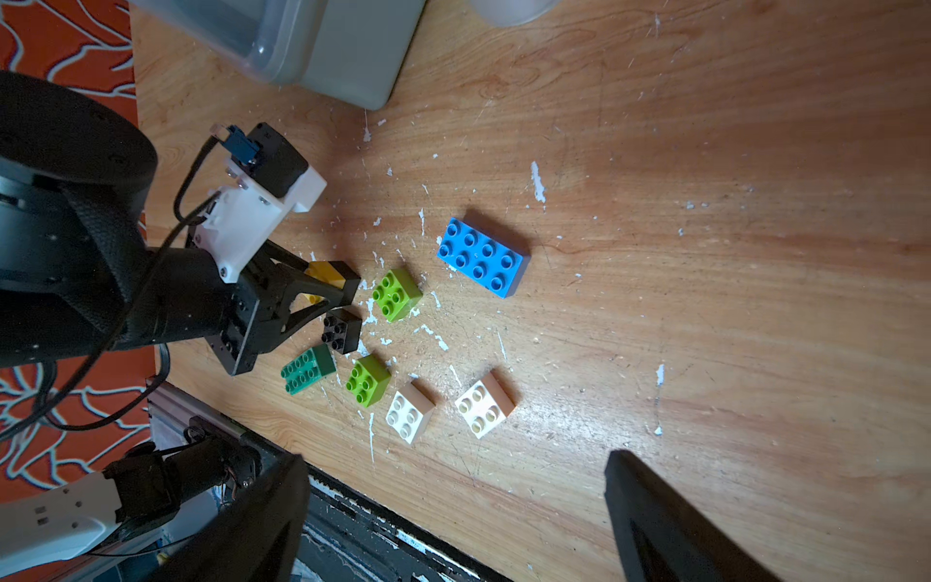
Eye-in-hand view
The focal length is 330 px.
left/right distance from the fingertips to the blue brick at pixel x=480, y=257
The off-center distance of the blue brick at pixel x=480, y=257 from the gripper centerline is 1.6 cm to the right.
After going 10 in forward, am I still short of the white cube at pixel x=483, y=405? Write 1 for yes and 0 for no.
0
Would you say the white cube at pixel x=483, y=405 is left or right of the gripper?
To line up with the white cube at pixel x=483, y=405, the gripper must shift right.
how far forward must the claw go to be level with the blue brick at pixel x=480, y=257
The axial distance from the jaws to the blue brick at pixel x=480, y=257 is 15.7 cm.
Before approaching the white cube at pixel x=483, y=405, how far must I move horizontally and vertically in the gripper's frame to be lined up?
The alignment correction needed for the white cube at pixel x=483, y=405 in the gripper frame is 1.9 cm to the right and 9.7 cm down.
